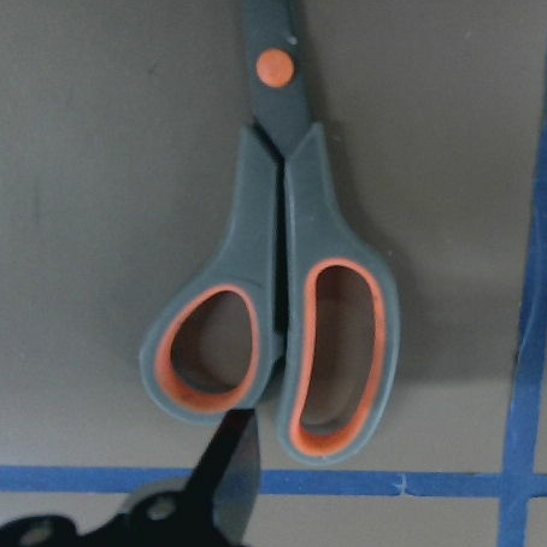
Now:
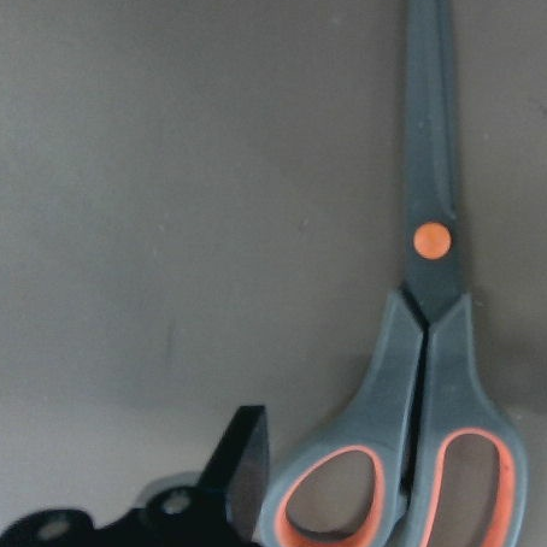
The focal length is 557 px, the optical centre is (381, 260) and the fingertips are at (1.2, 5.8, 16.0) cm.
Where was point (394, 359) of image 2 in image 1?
[253, 195]
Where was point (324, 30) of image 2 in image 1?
out of view
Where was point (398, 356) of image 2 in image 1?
[256, 191]
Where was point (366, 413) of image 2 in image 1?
[231, 251]
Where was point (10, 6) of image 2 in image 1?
out of view
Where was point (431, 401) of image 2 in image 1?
[294, 234]
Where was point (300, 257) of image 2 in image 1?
[152, 101]
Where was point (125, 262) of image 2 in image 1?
out of view
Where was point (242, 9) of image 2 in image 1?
out of view
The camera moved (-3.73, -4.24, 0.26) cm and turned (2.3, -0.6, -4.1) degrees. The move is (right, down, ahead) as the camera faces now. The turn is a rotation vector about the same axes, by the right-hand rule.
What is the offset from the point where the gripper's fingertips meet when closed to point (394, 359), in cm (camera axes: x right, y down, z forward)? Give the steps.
In image 1: (253, 195)
Lens distortion: small
Without the rotation = (253, 195) rotated by (-2.3, 0.6, 4.1) degrees = (264, 209)
Disparity in y = 209 − 359 = -150 px
Pixels from centre = 209 − 260 = -51 px
Depth = (focal length × move down − pixels from centre × move ahead) / disparity = (557 × (-4.24) − (-51) × 0.26) / (-150) = (-2361.68 − (-13.26)) / (-150) = -2348.42 / (-150) = 15.7 cm
Right of the camera = (x − centre x) × depth / focal length = (394 − 381) × 15.7 / 557 = 0.4 cm
Down from the camera = (y − centre y) × depth / focal length = (359 − 260) × 15.7 / 557 = 2.8 cm
From the fingertips = (right, down, depth) − fingertips = (0.4, 2.8, 15.7) − (1.2, 5.8, 16.0) = (-0.8, -3.0, -0.3) cm
Is that point where the fingertips would close? no
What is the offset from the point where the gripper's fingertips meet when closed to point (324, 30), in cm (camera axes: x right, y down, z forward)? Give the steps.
In image 1: out of view, so can't triangulate
Estimated depth ≈ 14.9 cm
Right of the camera = (x − centre x) × depth / focal length = (324 − 381) × 14.9 / 557 = -1.5 cm
Down from the camera = (y − centre y) × depth / focal length = (30 − 260) × 14.9 / 557 = -6.2 cm
From the fingertips = (right, down, depth) − fingertips = (-1.5, -6.2, 14.9) − (1.2, 5.8, 16.0) = (-2.7, -12.0, -1.1) cm
Is that point where the fingertips would close? no
